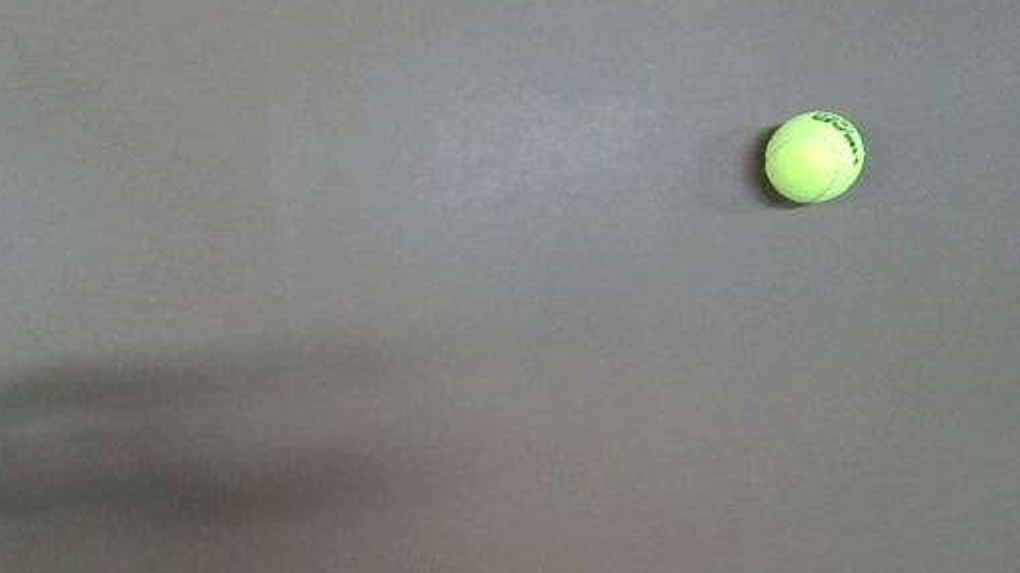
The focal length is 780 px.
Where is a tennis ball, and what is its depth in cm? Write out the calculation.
Location: (816, 149)
Edges: (815, 113), (815, 201)
Apparent span = 201 - 113 = 88 px
Physical span: about 6.3 cm
Depth = focal length * physical span / apparent span = 780 * 6.3 / 88 = 55.8 cm
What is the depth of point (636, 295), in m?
0.622
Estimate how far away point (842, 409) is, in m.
0.635
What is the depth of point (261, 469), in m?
0.641
